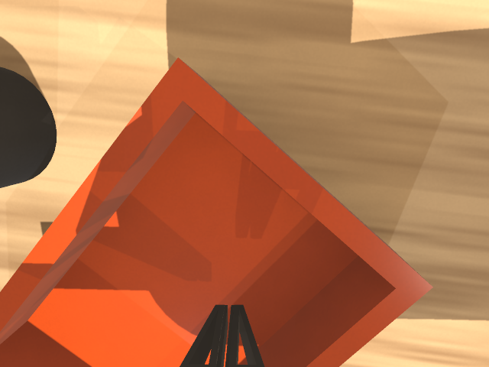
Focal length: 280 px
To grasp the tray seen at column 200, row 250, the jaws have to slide left.
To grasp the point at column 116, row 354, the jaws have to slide left.
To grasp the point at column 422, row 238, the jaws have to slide right.
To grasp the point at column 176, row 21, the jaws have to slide left.
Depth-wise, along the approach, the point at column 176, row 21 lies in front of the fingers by 15 mm.
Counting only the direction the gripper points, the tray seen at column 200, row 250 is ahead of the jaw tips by 13 mm.
